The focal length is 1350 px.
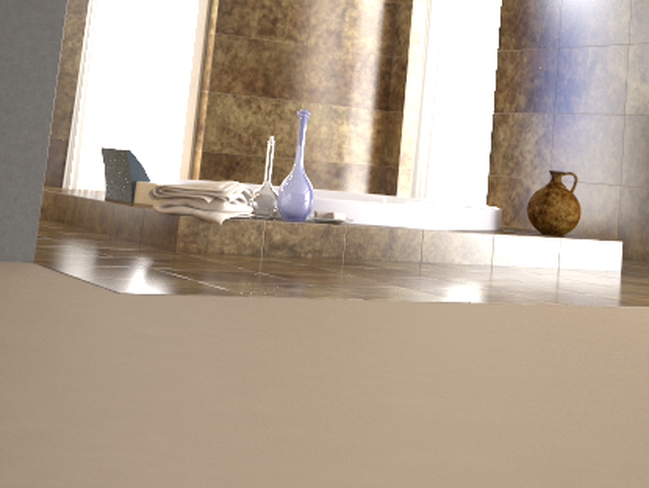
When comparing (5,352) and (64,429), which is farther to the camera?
(5,352)

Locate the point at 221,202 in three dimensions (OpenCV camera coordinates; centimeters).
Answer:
(-36, -15, 488)

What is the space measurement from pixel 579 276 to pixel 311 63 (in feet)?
12.2

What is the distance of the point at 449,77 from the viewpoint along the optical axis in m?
8.17

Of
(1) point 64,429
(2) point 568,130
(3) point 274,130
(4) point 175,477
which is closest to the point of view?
(4) point 175,477

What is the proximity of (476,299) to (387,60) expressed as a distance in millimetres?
5103

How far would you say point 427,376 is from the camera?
2.42 meters

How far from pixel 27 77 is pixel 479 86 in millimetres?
5171

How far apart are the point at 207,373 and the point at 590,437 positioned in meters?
0.64

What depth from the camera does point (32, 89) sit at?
12.9 feet

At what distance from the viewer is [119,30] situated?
26.1 ft

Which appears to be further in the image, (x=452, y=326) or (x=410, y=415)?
(x=452, y=326)

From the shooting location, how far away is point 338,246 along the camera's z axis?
5.15m

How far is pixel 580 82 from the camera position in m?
7.11

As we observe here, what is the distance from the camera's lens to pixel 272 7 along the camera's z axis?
27.7 ft

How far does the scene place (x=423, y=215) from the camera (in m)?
5.46

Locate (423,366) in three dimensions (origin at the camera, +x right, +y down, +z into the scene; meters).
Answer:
(0.18, 0.21, 2.52)

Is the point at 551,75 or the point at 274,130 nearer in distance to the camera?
the point at 551,75

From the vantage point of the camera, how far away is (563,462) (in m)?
1.78

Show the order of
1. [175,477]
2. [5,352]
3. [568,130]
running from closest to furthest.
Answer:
[175,477] → [5,352] → [568,130]

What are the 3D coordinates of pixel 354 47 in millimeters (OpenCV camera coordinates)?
(185, -1254, 8728)

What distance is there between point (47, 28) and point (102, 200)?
1688mm

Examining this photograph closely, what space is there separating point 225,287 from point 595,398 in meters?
1.57
